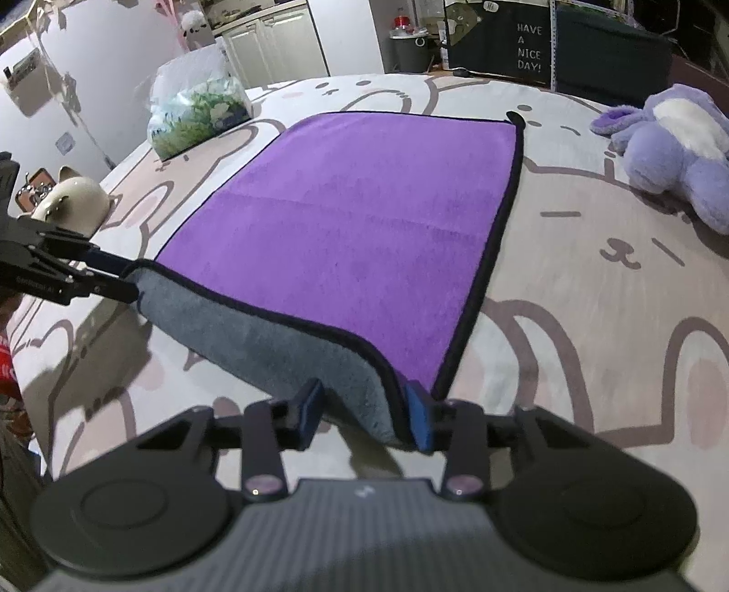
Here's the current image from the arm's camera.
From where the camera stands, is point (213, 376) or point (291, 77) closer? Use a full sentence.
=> Between point (213, 376) and point (291, 77), the lens is nearest to point (213, 376).
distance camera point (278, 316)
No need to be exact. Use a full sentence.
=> Point (278, 316) is at a depth of 20 cm.
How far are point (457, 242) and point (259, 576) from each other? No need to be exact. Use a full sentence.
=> The distance separating point (457, 242) and point (259, 576) is roughly 22 cm.
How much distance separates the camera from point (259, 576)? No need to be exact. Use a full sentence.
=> Point (259, 576) lies at roughly 3 cm from the camera.
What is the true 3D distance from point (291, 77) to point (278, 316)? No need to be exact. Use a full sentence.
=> As the crow flies, point (291, 77) to point (278, 316) is 266 cm.
